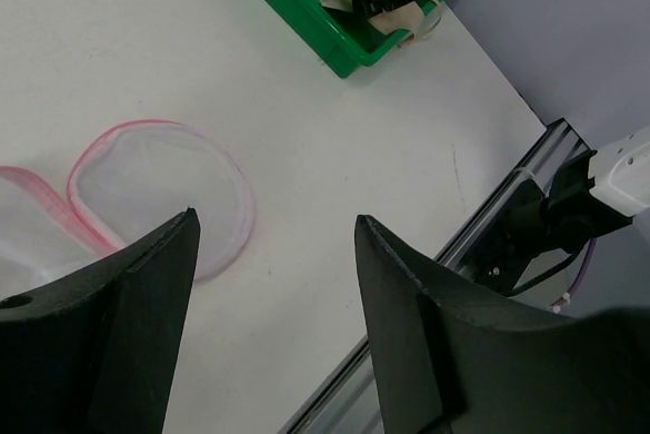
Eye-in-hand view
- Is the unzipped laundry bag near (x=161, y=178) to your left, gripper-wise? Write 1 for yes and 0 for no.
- 1
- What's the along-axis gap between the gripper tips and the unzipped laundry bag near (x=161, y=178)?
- The approach-axis offset between the TCP and the unzipped laundry bag near (x=161, y=178) is 0.173 m.
